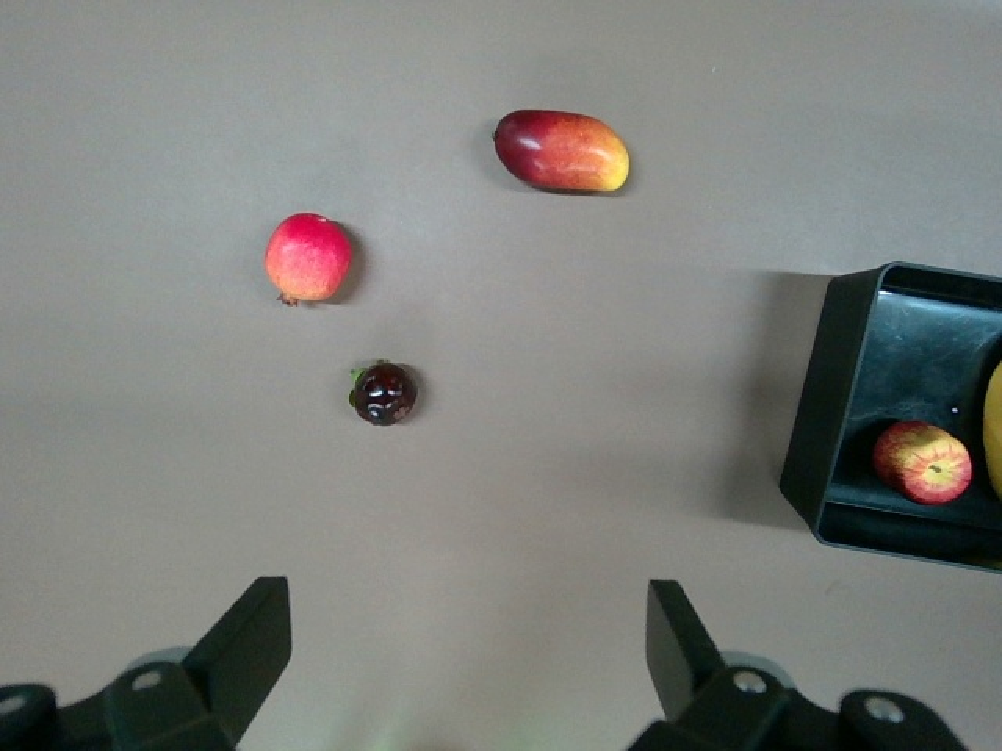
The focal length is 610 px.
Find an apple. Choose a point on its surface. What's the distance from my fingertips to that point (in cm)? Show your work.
Where the fingertips would meet: pixel (467, 611), depth ~ 16.4 cm
Apple: pixel (922, 462), depth ~ 53.7 cm
Forward = object depth - fingertip depth = 53.7 - 16.4 = 37.3 cm
Right of the fingertips ~ 38.3 cm
Down from the fingertips ~ 0.9 cm
Straight-line distance = sqrt(forward**2 + right**2 + down**2) = sqrt(37.3**2 + 38.3**2 + 0.9**2) = 53.5 cm
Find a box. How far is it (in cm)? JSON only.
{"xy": [828, 407], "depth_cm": 53.0}
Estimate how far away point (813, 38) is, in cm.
54.3
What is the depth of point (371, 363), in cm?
61.1
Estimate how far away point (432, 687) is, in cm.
67.0
